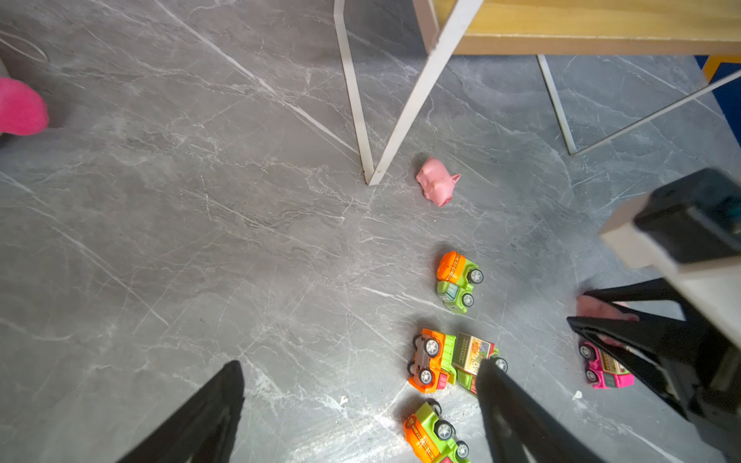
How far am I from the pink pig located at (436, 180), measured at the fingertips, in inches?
8.0
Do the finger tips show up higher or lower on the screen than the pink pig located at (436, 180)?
lower
